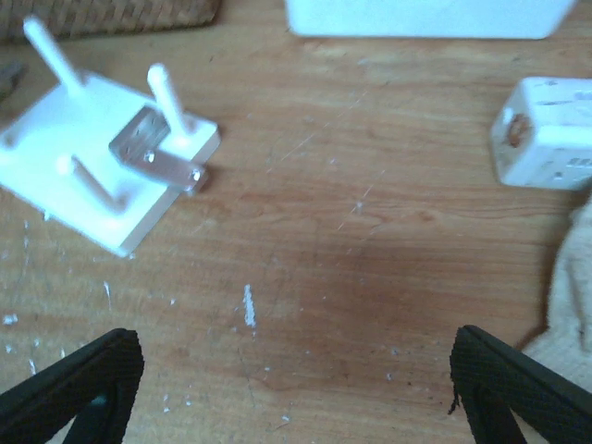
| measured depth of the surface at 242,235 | 25.2 centimetres |
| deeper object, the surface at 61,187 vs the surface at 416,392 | The surface at 61,187 |
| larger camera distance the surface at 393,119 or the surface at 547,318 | The surface at 393,119 |
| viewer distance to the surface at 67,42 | 37.0 centimetres |
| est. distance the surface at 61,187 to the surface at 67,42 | 20.6 centimetres |
